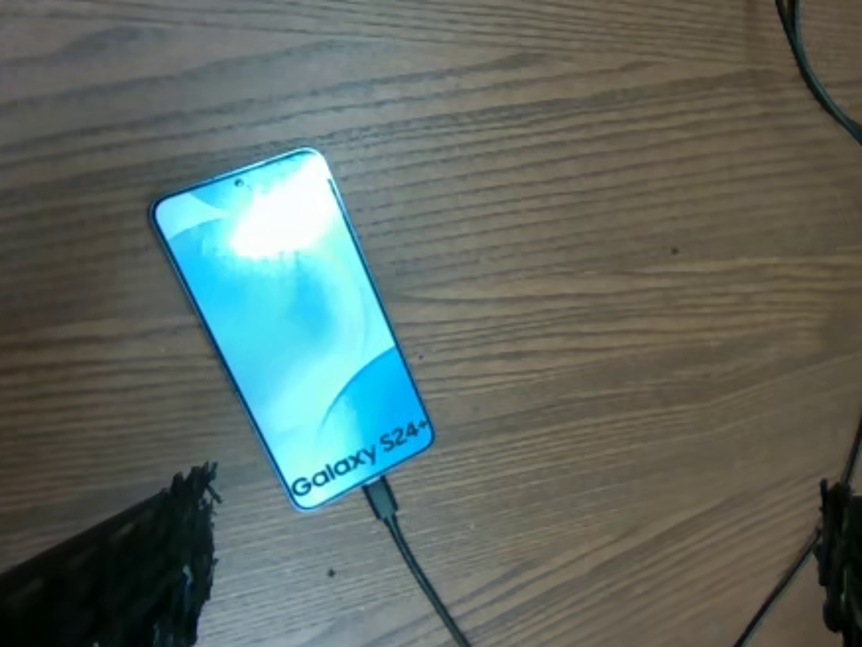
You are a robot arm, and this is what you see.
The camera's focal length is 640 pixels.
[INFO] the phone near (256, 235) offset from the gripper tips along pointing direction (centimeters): 19.2
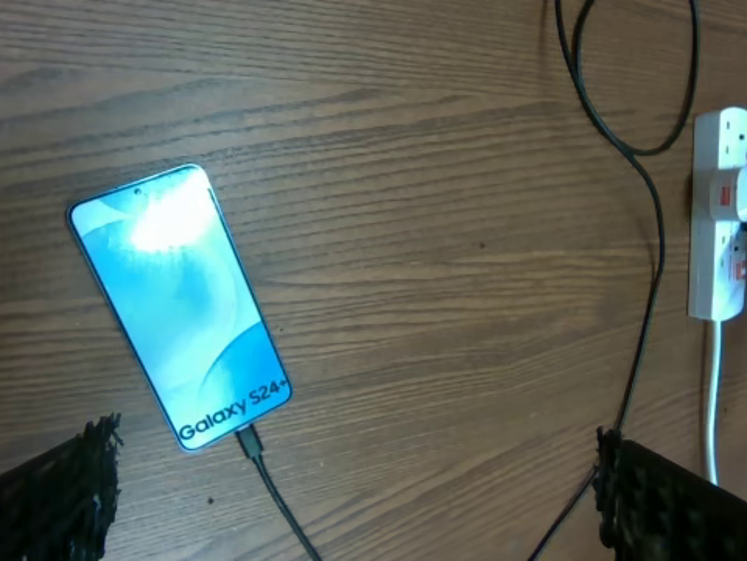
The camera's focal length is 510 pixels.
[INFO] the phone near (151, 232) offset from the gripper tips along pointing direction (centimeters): 19.1
